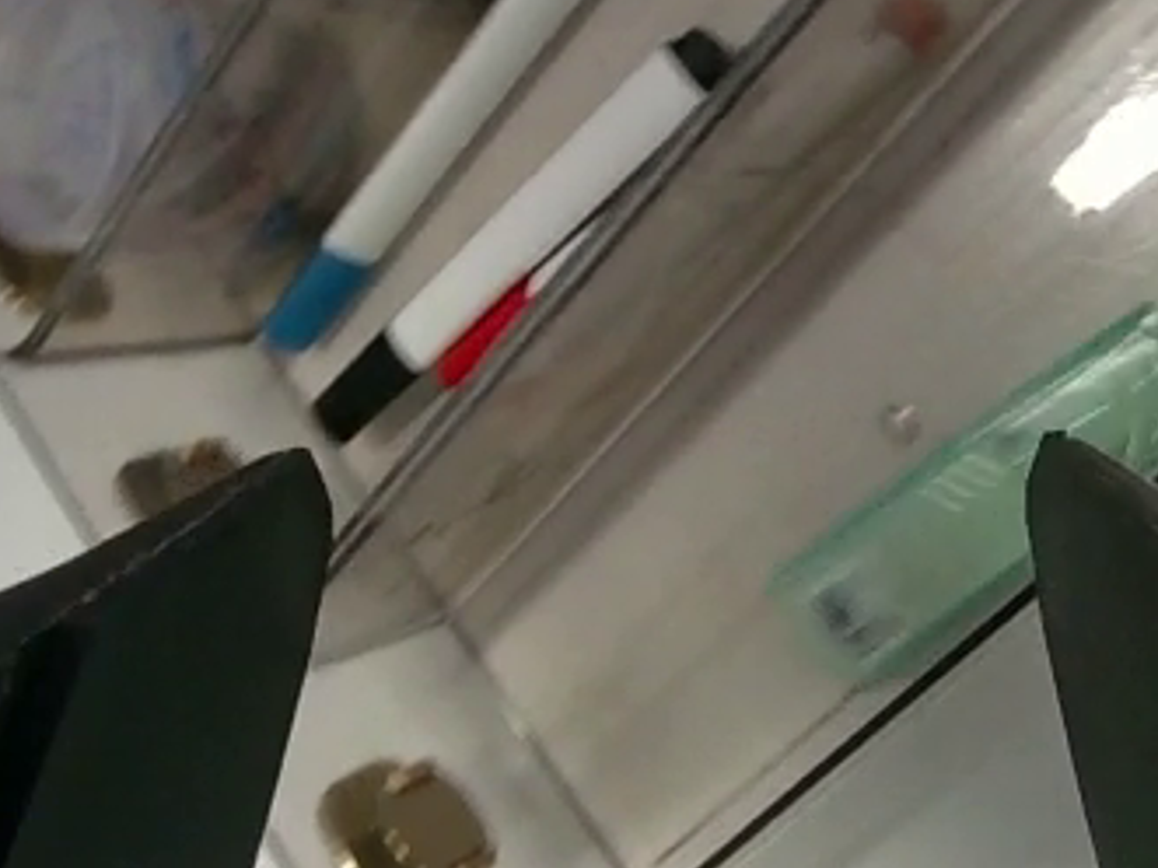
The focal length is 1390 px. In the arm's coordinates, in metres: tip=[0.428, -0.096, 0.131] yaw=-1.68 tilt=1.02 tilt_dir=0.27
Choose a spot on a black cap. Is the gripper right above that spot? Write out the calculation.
Black cap: pixel (379, 376)
Going straight down, the gripper lands at: (983, 431)
Error right in the image: about -0.128 m
Error up in the image: about 0.009 m
Image right, in the arm's axes = (cos(yaw), sin(yaw)) = (cos(-1.68), sin(-1.68)) = (-0.109, -0.994)
Image up, in the arm's axes = (-sin(yaw), cos(yaw)) = (0.994, -0.109)
Move = error right * image right + error up * image up = -0.128 * (-0.109, -0.994) + 0.009 * (0.994, -0.109) = (0.023, 0.126) m
Target = tip + move = (0.428, -0.096) + (0.023, 0.126) = (0.451, 0.030) m
Length of the move = sqrt(0.023^2 + 0.126^2) = 0.128 m
Lined up (within 0.02 m)? 0.128 >= 0.02, so no
